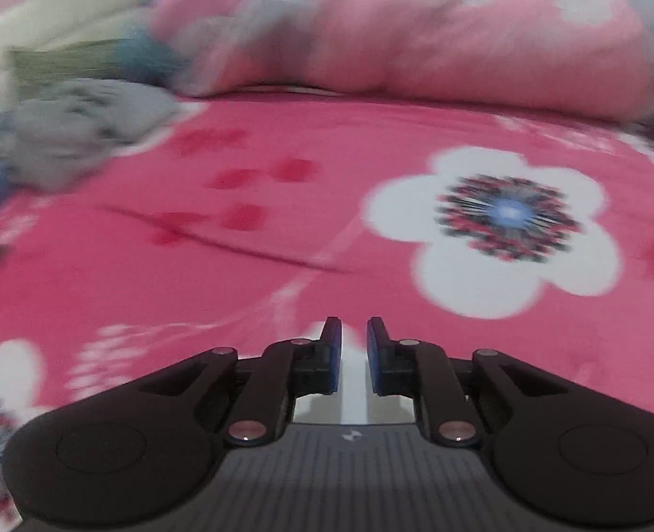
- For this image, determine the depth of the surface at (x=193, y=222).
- About 335 mm.
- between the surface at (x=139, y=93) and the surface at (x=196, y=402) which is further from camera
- The surface at (x=139, y=93).
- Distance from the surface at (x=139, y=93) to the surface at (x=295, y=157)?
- About 368 mm.
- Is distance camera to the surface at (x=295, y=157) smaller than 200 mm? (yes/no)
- No.
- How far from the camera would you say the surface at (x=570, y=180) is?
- About 322 mm.
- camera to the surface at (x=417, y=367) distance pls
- About 82 mm.
